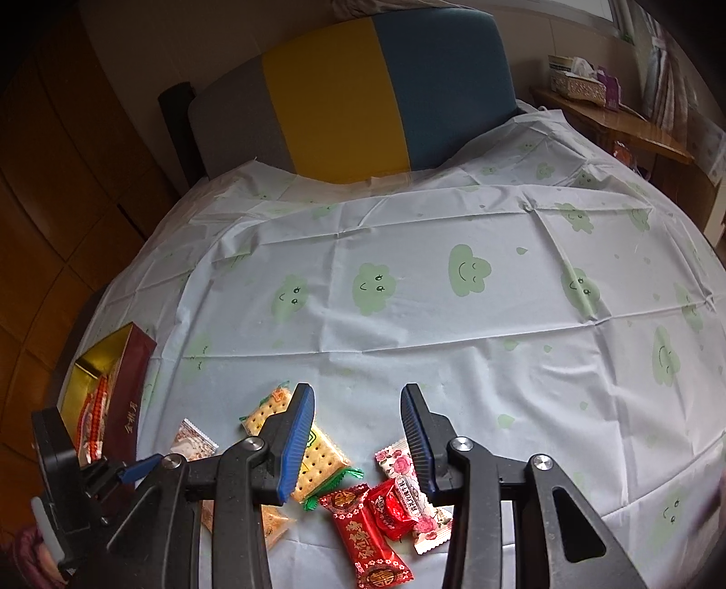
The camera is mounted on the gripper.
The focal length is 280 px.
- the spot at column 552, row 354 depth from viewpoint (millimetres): 191
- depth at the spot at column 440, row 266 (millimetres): 277
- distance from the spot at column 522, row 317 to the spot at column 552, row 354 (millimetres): 45
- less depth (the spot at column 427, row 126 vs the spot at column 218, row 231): spot at column 218, row 231
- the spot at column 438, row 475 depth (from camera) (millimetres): 67
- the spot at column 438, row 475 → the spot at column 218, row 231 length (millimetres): 556
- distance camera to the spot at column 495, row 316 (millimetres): 228
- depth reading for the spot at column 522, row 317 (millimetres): 219
